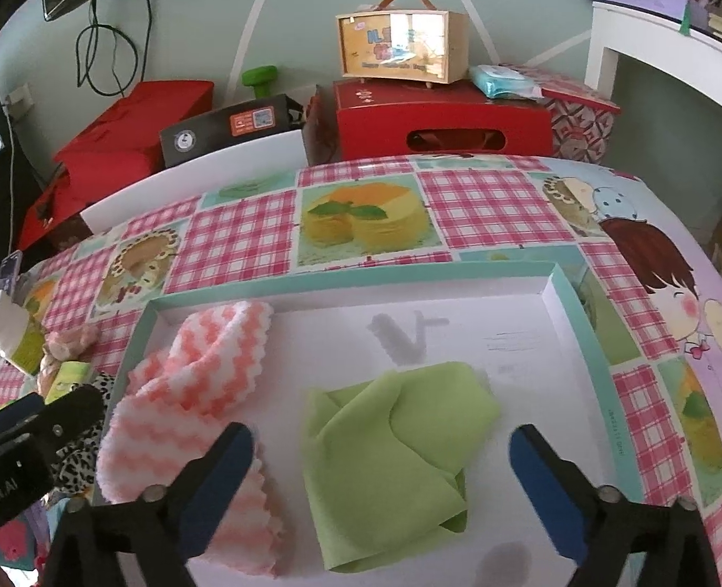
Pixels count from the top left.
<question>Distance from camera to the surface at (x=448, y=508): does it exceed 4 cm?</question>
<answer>Yes</answer>
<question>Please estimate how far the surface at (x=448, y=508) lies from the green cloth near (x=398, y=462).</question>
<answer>Approx. 3.5 cm</answer>
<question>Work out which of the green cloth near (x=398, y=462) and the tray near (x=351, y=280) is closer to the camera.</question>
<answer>The green cloth</answer>
